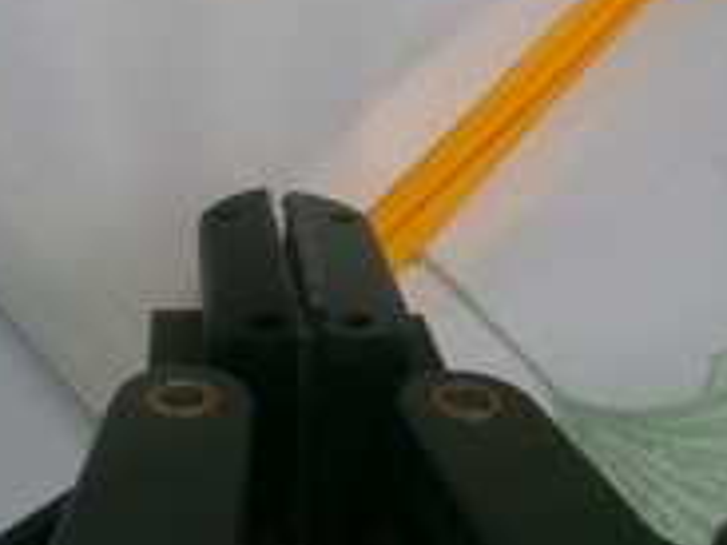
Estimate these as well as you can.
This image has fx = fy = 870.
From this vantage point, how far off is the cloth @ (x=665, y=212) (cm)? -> 16.0 centimeters
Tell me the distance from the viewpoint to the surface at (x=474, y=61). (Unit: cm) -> 15.6 centimeters
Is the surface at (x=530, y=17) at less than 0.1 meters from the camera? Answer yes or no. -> No
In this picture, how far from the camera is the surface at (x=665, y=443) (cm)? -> 14.7 centimeters
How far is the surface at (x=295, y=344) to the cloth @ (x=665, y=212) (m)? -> 0.100 meters
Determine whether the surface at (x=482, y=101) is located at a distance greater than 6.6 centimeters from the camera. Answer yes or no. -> Yes
